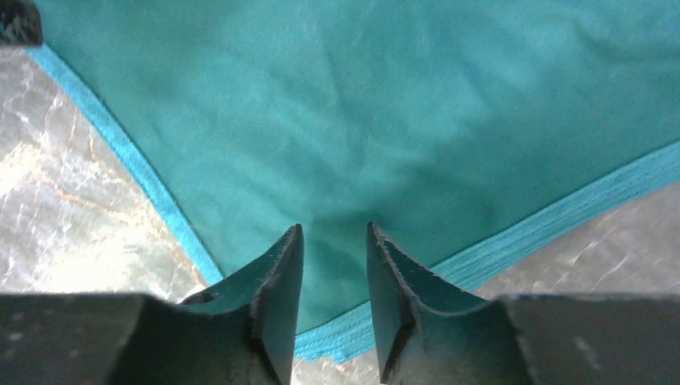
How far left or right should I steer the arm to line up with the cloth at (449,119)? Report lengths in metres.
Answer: 0.049 m to the right
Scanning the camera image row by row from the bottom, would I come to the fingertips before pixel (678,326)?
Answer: no
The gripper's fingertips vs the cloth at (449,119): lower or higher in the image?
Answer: lower
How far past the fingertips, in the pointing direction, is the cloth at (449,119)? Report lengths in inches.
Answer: 1.4 in
